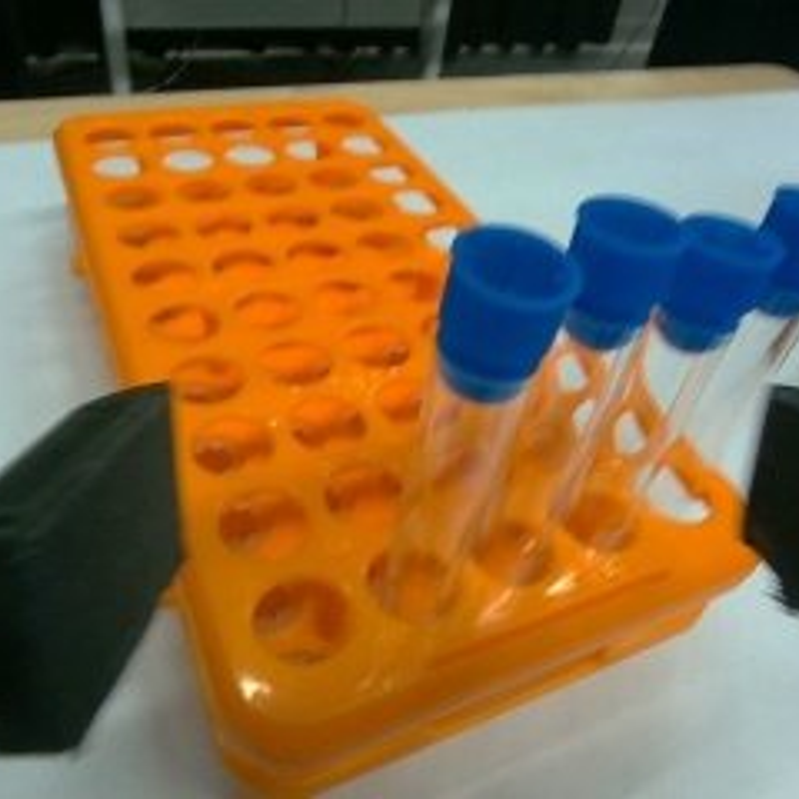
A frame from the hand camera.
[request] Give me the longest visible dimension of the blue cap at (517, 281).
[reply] 2.2 cm
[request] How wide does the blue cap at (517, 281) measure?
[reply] 1.4 cm
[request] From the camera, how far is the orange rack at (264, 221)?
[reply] 22.9 cm
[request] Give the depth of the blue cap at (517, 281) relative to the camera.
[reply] 9.3 cm
